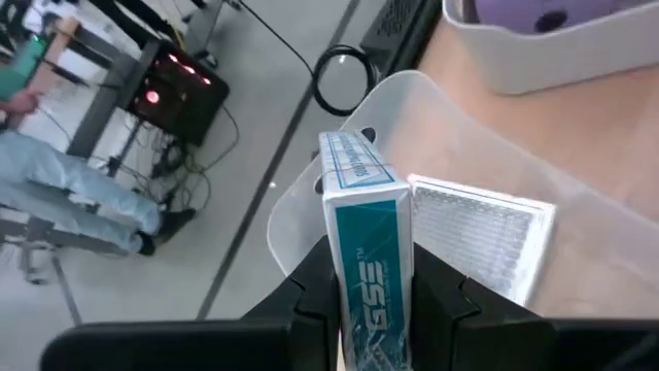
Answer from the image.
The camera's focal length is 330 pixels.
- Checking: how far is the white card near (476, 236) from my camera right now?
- I'd say 0.21 meters.
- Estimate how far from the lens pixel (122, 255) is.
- Estimated at 2.26 meters.
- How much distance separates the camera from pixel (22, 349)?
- The depth is 2.67 meters.
